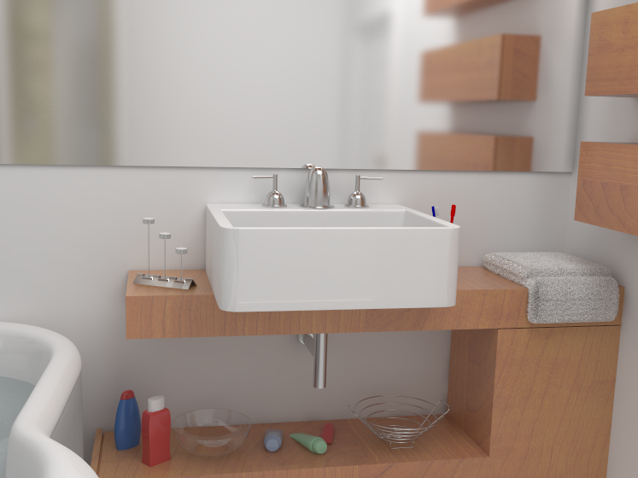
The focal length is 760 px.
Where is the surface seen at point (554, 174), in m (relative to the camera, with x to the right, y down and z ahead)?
(0.83, -0.23, 2.68)

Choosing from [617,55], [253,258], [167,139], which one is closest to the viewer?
[253,258]

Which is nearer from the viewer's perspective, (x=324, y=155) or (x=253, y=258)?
(x=253, y=258)

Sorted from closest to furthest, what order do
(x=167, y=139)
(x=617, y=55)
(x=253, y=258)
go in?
(x=253, y=258)
(x=617, y=55)
(x=167, y=139)

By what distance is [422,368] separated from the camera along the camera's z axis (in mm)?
2689

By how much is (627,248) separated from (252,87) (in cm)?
128

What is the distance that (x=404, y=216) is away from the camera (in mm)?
2437

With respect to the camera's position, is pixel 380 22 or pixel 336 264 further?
pixel 380 22

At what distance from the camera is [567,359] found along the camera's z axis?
7.87 ft

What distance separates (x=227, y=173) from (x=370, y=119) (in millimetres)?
501

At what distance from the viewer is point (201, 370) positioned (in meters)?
2.51

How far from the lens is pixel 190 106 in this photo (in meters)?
2.36

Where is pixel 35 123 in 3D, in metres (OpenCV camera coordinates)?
(-0.86, -0.35, 2.27)

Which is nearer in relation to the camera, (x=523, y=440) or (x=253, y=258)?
(x=253, y=258)

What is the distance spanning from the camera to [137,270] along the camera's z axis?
242 cm

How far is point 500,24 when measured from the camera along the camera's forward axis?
8.34 ft

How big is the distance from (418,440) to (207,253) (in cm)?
92

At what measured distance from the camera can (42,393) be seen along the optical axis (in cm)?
172

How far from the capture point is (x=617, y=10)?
2162 millimetres

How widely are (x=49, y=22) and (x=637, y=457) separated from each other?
2.21 meters

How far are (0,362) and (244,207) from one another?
0.86m

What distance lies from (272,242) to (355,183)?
0.60 metres

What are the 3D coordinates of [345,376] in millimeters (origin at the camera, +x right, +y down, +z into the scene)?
(91, 478, 2631)
